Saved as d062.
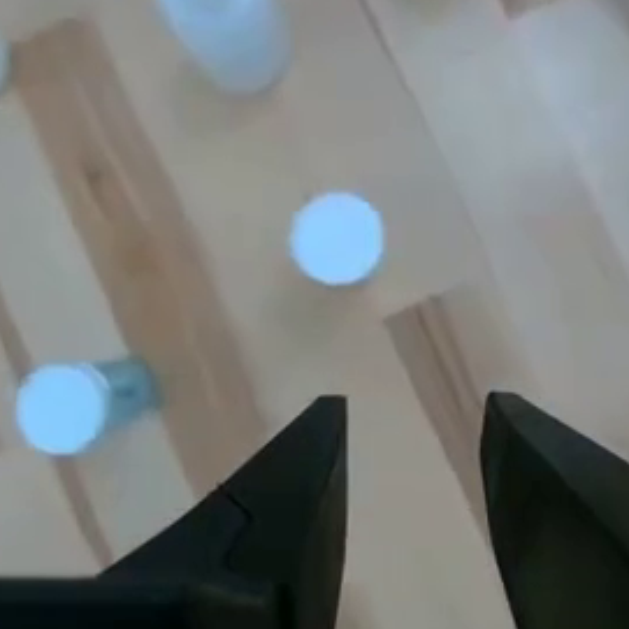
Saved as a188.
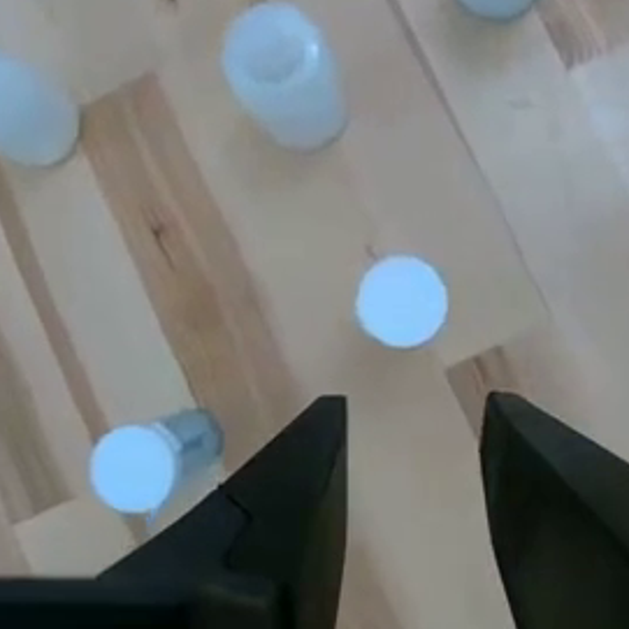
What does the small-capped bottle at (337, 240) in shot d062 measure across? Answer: 27 mm.
